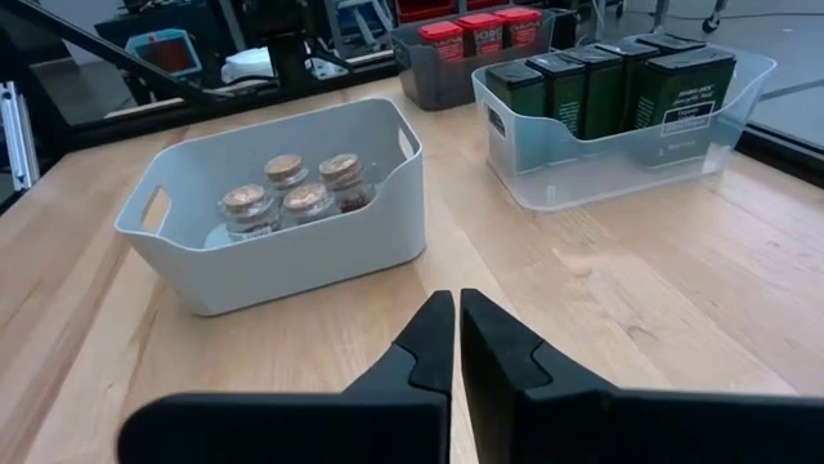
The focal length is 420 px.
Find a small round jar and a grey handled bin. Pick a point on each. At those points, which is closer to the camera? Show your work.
Small round jar: at (341, 168), depth ≈ 29.4 cm
Grey handled bin: at (227, 276), depth ≈ 26.1 cm
Comparison: 26.1 < 29.4
Answer: grey handled bin
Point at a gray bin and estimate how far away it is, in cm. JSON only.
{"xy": [435, 81], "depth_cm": 51.1}
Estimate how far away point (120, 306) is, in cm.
30.9
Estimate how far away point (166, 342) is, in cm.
27.3
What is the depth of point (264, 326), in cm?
27.2
